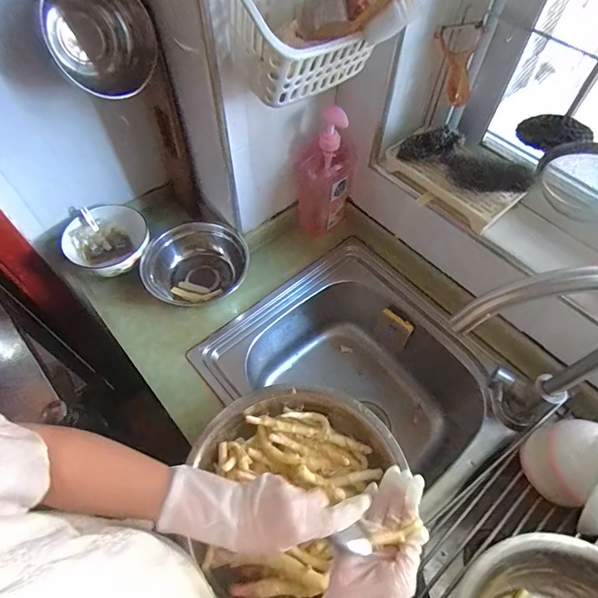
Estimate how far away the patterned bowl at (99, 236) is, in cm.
78.2
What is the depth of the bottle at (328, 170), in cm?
74.5
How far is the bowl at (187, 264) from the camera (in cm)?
76.7
